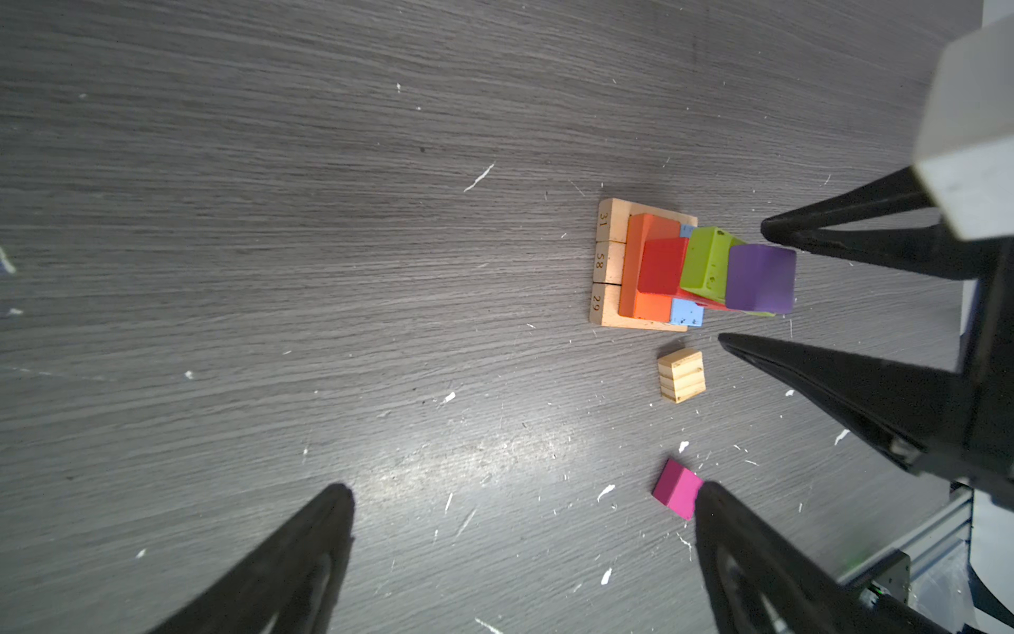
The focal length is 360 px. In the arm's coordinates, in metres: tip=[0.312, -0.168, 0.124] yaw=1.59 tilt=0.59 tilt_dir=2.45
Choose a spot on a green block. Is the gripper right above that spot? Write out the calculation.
Green block: pixel (708, 263)
Spot straight below the gripper: (432, 397)
Error right in the image ≈ 0.119 m
Error up in the image ≈ 0.066 m
Image right, in the arm's axes = (cos(yaw), sin(yaw)) = (cos(1.59), sin(1.59)) = (-0.019, 1.000)
Image up, in the arm's axes = (-sin(yaw), cos(yaw)) = (-1.000, -0.019)
Move = error right × image right + error up × image up = 0.119 × (-0.019, 1.000) + 0.066 × (-1.000, -0.019) = (-0.068, 0.118) m
Target = tip + move = (0.312, -0.168) + (-0.068, 0.118) = (0.244, -0.050) m
Distance to move = √((-0.068)² + 0.118²) = 0.136 m
Lined up (within 0.02 m)? 0.136 ≥ 0.02, so no
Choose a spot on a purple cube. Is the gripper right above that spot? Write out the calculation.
Purple cube: pixel (759, 278)
Spot straight below the gripper: (432, 397)
Error right in the image ≈ 0.135 m
Error up in the image ≈ 0.058 m
Image right, in the arm's axes = (cos(yaw), sin(yaw)) = (cos(1.59), sin(1.59)) = (-0.019, 1.000)
Image up, in the arm's axes = (-sin(yaw), cos(yaw)) = (-1.000, -0.019)
Move = error right × image right + error up × image up = 0.135 × (-0.019, 1.000) + 0.058 × (-1.000, -0.019) = (-0.061, 0.134) m
Target = tip + move = (0.312, -0.168) + (-0.061, 0.134) = (0.251, -0.034) m
Distance to move = √((-0.061)² + 0.134²) = 0.147 m
Lined up (within 0.02 m)? 0.147 ≥ 0.02, so no
